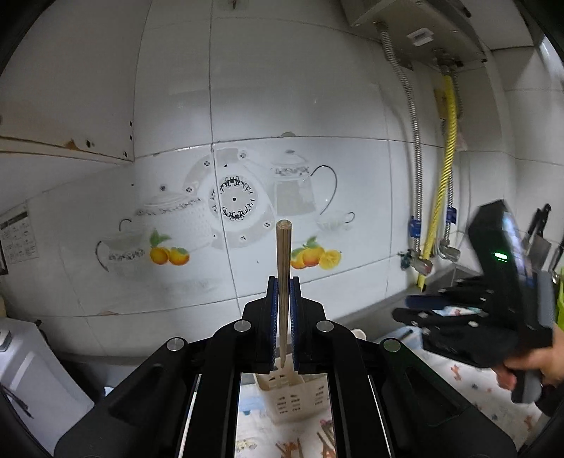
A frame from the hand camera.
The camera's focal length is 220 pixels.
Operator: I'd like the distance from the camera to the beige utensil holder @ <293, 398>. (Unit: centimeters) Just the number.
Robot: 25.3
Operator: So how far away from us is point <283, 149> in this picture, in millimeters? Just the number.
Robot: 319
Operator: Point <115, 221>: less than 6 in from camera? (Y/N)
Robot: N
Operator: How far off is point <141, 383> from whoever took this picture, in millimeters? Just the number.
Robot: 45
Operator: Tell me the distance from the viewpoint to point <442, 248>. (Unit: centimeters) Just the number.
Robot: 45.3
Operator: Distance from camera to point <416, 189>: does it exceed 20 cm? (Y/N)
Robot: Y
